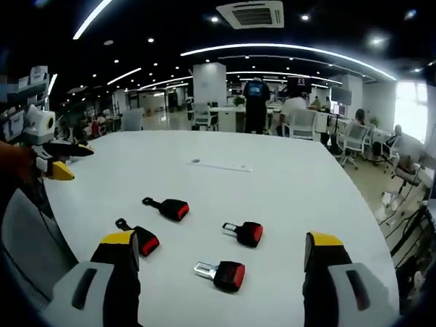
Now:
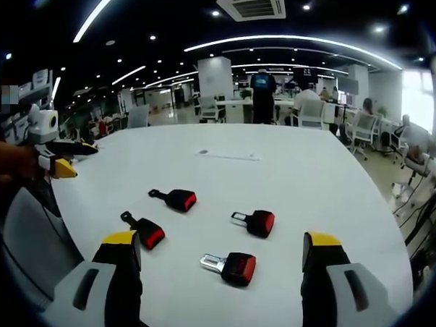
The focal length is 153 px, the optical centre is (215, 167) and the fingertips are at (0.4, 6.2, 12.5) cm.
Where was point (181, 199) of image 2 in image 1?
[174, 208]
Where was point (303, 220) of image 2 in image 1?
[291, 230]
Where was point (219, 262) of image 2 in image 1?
[211, 269]
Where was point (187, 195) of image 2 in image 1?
[180, 205]
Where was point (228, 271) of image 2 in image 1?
[220, 278]
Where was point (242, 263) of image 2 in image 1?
[232, 271]
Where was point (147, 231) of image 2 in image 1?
[142, 239]
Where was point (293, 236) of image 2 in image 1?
[281, 246]
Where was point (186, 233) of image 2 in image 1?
[180, 241]
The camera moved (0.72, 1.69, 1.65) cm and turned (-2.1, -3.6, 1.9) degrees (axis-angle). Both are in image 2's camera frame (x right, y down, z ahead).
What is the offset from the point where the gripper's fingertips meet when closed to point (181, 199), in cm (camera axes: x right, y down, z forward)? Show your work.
Match in image 1: (174, 208)
Lens distortion: small
Corrected for the turn = (174, 208) rotated by (2.1, 3.6, -1.9) degrees = (186, 203)
Shift in x = 186 − 181 = 5 px, too small to triangulate
Depth by eye ≈ 36.1 cm
Right of the camera ≈ -8.3 cm
Down from the camera ≈ 7.8 cm
Offset = (right, down, depth) − fingertips = (-8.3, 7.8, 36.1) − (0.4, 6.2, 12.5) = (-8.7, 1.6, 23.6) cm
Would closing now pinch that exact spot? no
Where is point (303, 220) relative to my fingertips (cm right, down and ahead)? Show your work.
Match in image 1: (291, 230)
Lens distortion: too large to triangulate
Depth by eye ≈ 29.4 cm
Right of the camera ≈ 20.2 cm
Down from the camera ≈ 12.1 cm
Offset = (right, down, depth) − fingertips = (20.2, 12.1, 29.4) − (0.4, 6.2, 12.5) = (19.8, 5.9, 16.9) cm
Would closing now pinch that exact spot? no
